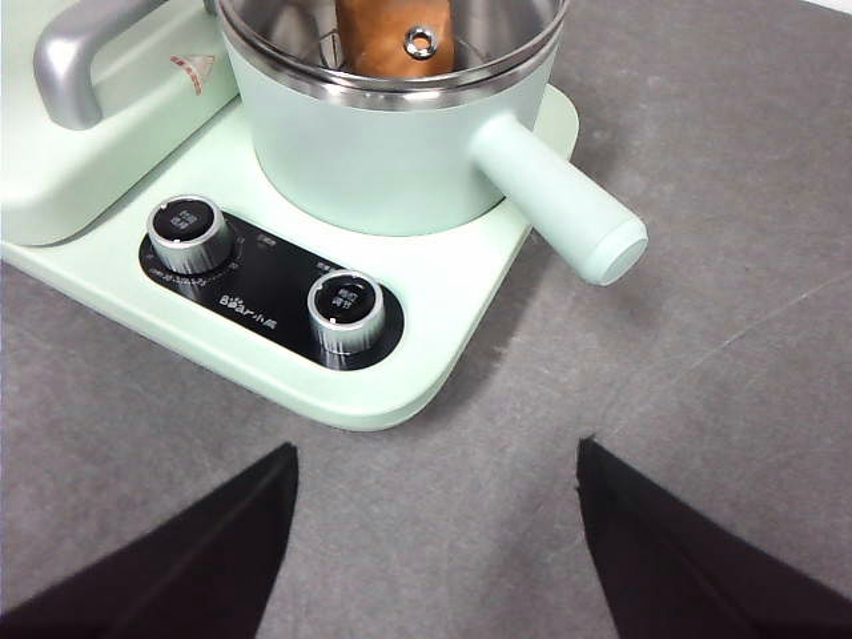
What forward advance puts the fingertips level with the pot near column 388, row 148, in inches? 6.5
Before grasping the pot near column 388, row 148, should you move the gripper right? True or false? false
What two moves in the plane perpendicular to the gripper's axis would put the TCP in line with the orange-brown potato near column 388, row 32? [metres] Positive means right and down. -0.023, -0.094
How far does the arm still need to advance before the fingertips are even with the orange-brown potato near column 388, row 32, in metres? 0.201
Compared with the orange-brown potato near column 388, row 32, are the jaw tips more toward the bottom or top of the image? bottom
